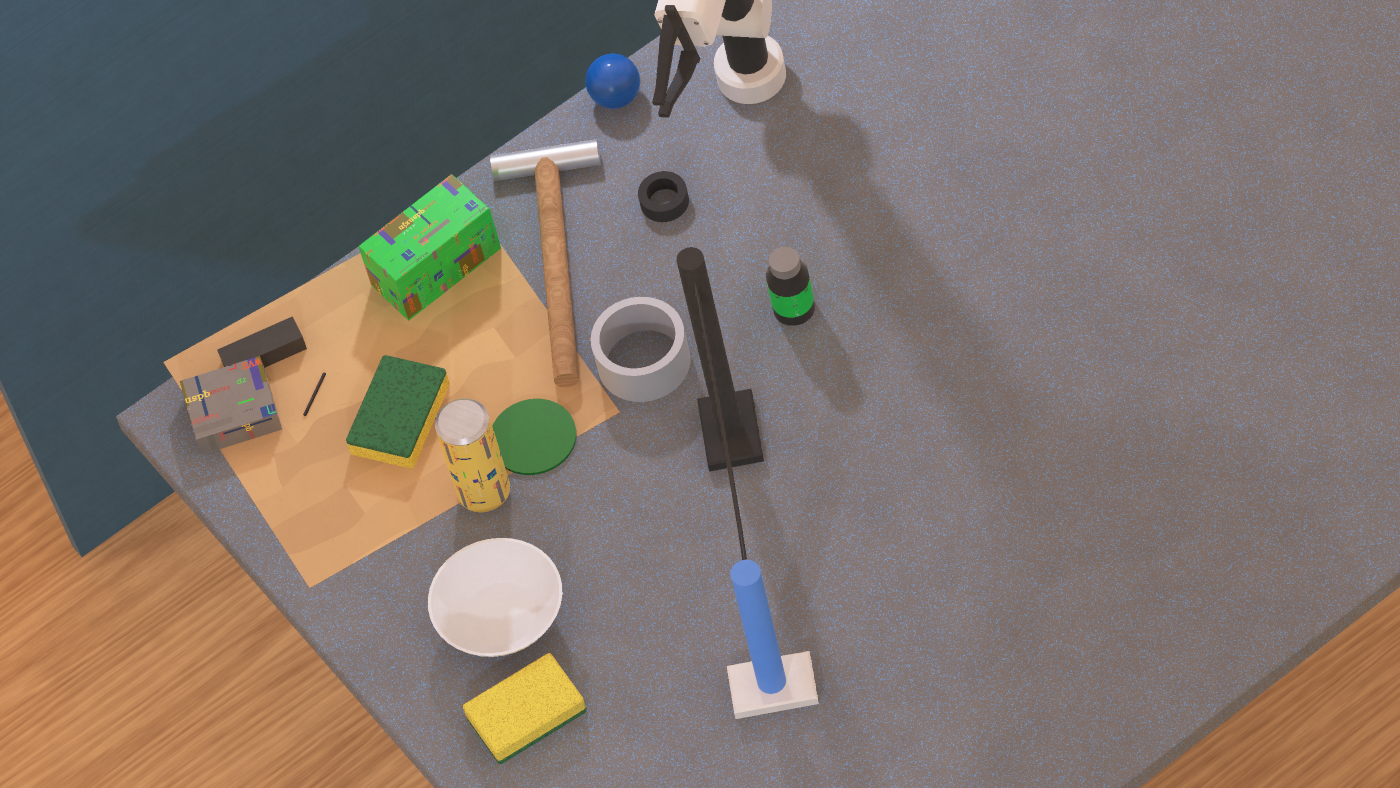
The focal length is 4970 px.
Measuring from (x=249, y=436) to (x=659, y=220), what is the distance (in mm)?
470

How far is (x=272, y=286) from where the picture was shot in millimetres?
5657

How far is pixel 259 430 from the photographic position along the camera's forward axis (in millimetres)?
4952

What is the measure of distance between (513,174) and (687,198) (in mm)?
183

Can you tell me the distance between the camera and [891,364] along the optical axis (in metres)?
4.911

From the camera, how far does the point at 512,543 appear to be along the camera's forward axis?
4814 millimetres

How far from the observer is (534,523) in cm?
486.5

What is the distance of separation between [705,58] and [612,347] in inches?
14.26

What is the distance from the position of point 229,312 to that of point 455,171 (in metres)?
0.317

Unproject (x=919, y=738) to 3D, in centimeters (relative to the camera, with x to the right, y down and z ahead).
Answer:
(20.7, 32.5, 468.1)

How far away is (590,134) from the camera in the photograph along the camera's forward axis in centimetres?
511.0

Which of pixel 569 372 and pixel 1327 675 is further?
pixel 1327 675

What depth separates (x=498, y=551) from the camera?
4821 millimetres

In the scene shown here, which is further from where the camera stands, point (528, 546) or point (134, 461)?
point (134, 461)

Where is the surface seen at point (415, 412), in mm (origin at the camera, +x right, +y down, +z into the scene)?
(-282, 18, 4921)

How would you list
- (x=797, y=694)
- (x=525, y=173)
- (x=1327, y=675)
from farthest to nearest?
(x=1327, y=675), (x=525, y=173), (x=797, y=694)

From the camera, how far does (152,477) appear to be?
5.753m
